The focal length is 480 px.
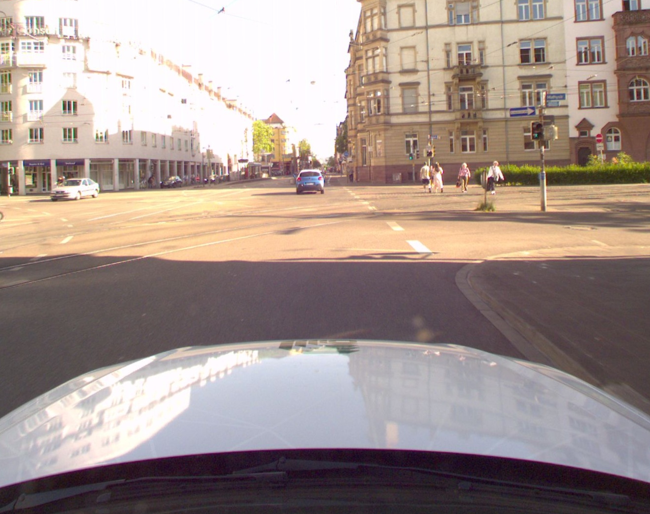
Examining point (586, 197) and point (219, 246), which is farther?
point (586, 197)

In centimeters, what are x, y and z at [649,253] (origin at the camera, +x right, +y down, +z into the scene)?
(550, -10, 842)

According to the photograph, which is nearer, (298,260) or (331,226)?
(298,260)

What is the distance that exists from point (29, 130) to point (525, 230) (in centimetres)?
4862

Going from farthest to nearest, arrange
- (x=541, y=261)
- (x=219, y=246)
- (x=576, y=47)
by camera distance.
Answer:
(x=576, y=47) → (x=219, y=246) → (x=541, y=261)

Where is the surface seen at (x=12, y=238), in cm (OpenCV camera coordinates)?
(-794, -47, 1202)

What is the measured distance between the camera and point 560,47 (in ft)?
131

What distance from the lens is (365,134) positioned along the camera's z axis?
49686 millimetres

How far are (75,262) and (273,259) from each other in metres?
3.52

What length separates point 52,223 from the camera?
15677 mm

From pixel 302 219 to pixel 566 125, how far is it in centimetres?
3575

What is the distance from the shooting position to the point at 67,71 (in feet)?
146

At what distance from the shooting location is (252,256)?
8.65 m

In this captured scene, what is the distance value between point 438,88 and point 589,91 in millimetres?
12872

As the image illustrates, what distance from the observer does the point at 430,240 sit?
10.2 meters

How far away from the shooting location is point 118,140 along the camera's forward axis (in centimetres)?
4900

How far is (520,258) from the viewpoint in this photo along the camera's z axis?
26.2 ft

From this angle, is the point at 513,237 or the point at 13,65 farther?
the point at 13,65

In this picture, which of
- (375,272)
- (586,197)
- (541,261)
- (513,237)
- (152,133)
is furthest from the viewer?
(152,133)

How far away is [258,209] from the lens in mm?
18970

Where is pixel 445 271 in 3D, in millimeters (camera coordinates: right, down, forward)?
(1743, 183, 7177)

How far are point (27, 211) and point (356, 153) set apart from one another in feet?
135

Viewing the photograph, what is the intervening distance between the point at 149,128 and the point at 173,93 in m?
9.24
